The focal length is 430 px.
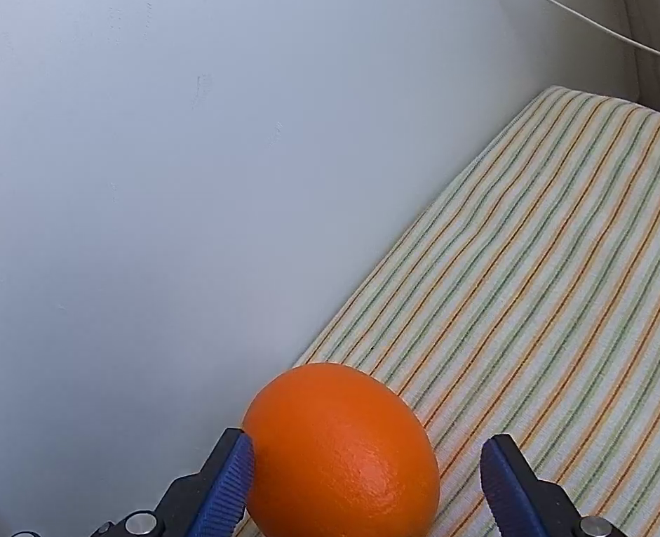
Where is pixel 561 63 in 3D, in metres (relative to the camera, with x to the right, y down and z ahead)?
(0.130, -0.125, 0.206)

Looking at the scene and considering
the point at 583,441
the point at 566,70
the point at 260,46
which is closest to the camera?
the point at 583,441

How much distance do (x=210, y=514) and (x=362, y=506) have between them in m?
0.043

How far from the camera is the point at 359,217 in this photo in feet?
0.588

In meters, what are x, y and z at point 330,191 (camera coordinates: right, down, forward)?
(0.000, -0.030, 0.167)

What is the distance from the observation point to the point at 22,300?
4.52 inches

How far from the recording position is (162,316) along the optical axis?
14.7 centimetres

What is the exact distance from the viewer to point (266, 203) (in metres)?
0.154

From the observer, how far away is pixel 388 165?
6.93 inches

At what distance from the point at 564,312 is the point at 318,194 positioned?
9.9 cm

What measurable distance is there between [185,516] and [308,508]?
42mm

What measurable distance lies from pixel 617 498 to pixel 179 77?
0.582 ft

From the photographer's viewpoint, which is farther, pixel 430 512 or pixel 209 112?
pixel 209 112

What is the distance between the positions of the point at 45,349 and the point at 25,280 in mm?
26

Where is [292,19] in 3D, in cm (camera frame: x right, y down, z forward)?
(-1.4, -8.6, 13.1)

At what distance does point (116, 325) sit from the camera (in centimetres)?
13.8

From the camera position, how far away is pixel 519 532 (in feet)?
0.230

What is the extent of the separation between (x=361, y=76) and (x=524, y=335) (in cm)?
11.1

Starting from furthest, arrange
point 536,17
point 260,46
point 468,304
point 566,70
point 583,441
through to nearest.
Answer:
1. point 566,70
2. point 536,17
3. point 468,304
4. point 260,46
5. point 583,441

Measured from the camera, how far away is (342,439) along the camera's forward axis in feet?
0.350

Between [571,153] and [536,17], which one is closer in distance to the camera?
[571,153]

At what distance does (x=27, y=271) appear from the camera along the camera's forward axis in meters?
0.113

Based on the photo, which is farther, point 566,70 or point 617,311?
point 566,70
